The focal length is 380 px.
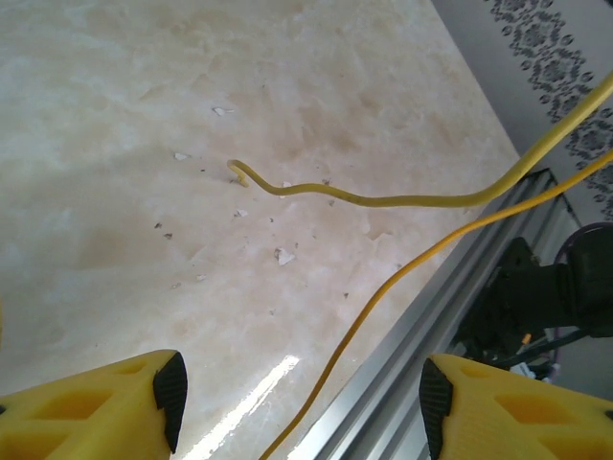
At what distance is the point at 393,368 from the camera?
297 millimetres

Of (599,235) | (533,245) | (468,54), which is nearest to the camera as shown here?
(599,235)

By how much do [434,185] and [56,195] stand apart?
347 millimetres

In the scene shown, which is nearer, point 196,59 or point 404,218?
point 196,59

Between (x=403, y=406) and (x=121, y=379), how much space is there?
10.57 inches

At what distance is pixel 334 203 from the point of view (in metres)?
0.313

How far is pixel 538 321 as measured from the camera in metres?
0.366

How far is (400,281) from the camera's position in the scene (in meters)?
0.332

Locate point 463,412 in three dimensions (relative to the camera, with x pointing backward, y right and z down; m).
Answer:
(-0.071, 0.031, 0.034)

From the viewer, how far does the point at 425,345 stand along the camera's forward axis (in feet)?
1.078

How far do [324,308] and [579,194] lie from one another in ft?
1.810

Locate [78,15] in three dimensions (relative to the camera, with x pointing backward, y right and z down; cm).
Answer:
(-23.3, -13.9, -13.6)

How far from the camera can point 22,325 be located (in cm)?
17.5

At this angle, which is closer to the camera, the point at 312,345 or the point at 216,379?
the point at 216,379

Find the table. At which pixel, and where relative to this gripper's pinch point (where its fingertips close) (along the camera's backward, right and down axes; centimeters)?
(115, 143), offset (-13.0, -11.1, -8.8)

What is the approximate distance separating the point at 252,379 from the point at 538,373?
0.357 m

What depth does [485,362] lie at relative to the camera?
0.356 metres

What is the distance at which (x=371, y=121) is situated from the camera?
375 mm
